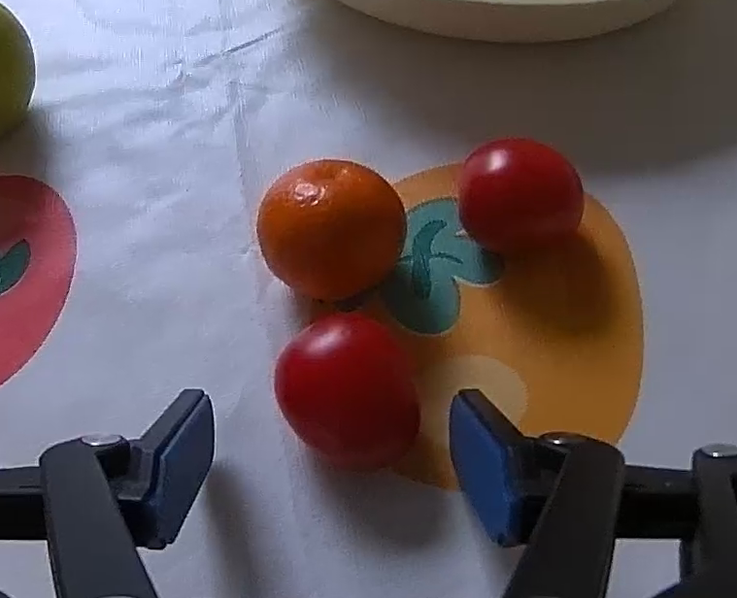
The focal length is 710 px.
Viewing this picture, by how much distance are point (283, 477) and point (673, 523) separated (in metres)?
0.10

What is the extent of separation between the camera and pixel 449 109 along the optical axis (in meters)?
0.22

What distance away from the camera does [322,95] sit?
0.23 metres

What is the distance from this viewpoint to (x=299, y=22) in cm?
25.0

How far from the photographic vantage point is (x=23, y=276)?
7.84 inches

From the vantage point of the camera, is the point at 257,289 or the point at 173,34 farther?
the point at 173,34

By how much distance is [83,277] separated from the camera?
0.649ft

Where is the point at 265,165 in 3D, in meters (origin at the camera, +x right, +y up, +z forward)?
(-0.031, 0.040, 0.215)

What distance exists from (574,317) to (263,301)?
8.1cm

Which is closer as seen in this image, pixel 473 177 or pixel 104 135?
pixel 473 177

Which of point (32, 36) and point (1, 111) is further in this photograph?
point (32, 36)

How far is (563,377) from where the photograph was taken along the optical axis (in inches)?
6.88

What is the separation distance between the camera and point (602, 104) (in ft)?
0.72

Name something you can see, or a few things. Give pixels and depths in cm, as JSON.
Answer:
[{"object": "white fruit-printed cloth", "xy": [172, 47], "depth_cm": 24.8}, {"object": "mandarin", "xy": [329, 228], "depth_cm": 17.0}, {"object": "cream bowl", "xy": [512, 8], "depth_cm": 19.9}, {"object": "red tomato", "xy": [347, 391], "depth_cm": 15.0}]

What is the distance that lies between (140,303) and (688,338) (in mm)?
147

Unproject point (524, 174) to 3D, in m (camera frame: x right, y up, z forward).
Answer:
(0.040, 0.031, 0.179)

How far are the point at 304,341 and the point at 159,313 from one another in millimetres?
54

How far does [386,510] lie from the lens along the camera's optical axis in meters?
0.16
